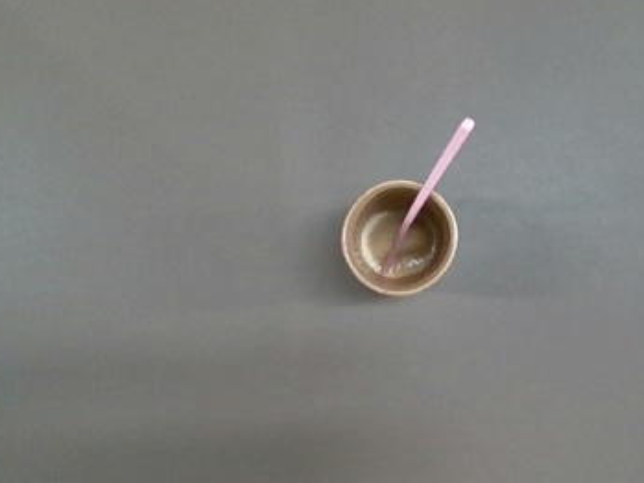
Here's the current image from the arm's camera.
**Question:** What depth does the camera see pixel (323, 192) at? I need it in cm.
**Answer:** 63.1 cm

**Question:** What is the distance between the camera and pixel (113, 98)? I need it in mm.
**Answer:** 653 mm

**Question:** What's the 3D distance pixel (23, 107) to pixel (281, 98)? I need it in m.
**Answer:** 0.226 m

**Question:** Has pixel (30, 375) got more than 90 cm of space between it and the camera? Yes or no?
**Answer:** No

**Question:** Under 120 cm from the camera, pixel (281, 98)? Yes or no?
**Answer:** Yes

